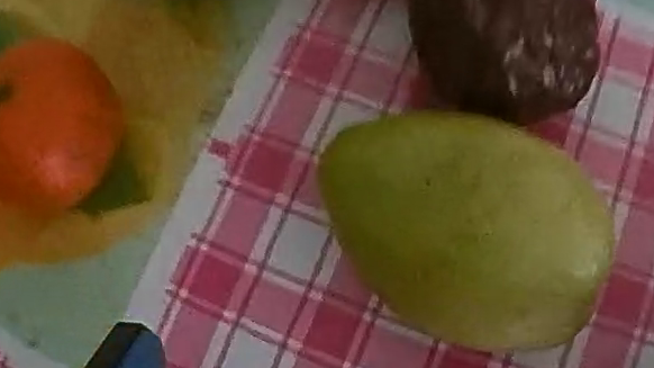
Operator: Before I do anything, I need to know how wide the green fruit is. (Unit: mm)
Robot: A gripper closing on the green fruit needs an opening of about 49 millimetres.
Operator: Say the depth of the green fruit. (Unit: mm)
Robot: The estimated depth of the green fruit from the camera is 103 millimetres.
